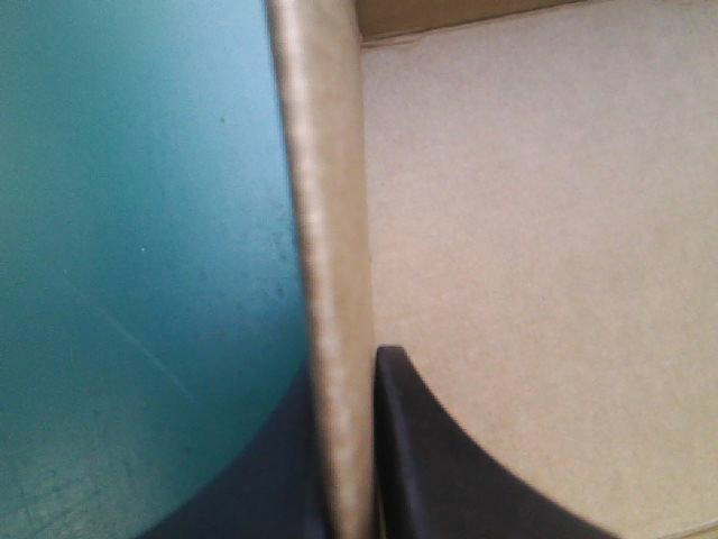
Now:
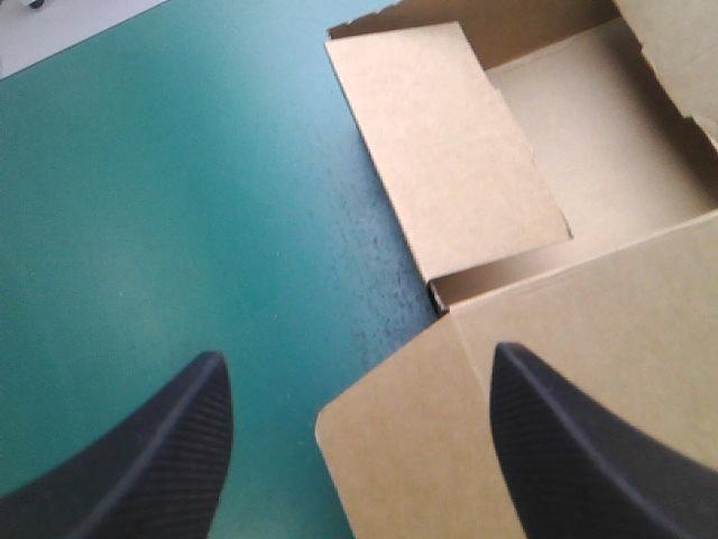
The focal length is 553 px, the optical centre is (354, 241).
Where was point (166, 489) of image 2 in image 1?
on the gripper
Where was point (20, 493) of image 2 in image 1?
on the gripper
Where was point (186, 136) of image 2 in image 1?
out of view
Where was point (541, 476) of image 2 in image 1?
on the gripper
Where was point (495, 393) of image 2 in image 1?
on the gripper
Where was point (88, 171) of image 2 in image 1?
out of view
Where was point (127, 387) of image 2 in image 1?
out of view
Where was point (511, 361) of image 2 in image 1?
on the gripper
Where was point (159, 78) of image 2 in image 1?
out of view
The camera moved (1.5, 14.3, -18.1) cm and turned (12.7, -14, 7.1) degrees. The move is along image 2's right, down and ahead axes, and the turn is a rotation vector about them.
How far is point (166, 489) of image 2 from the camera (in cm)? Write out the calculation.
In image 1: it moves with the camera, so can't triangulate
Estimated depth ≈ 8.4 cm
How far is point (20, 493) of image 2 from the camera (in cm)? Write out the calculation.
In image 1: it moves with the camera, so can't triangulate
Estimated depth ≈ 7.1 cm
